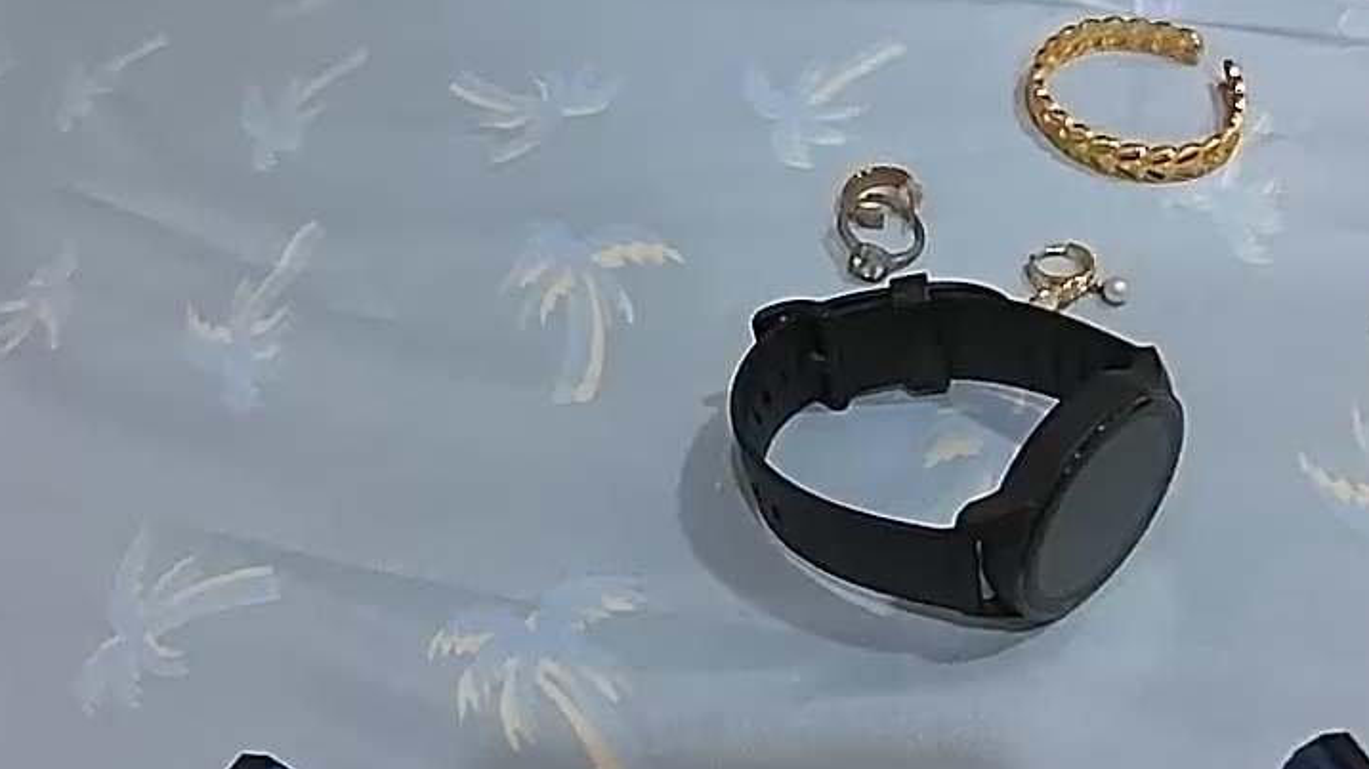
**To get the black watch sharp after focusing on the gold cuff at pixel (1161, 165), would the focus have to move farther out?**
No.

**If the two were slid sideways, each keeping its distance from the camera, until they overlapped in the picture, which of the black watch or the gold cuff would be partly hidden?**
The gold cuff.

**If I push the black watch from its right side, will it move toward the centre or away from the centre of the photo?**
Toward the centre.

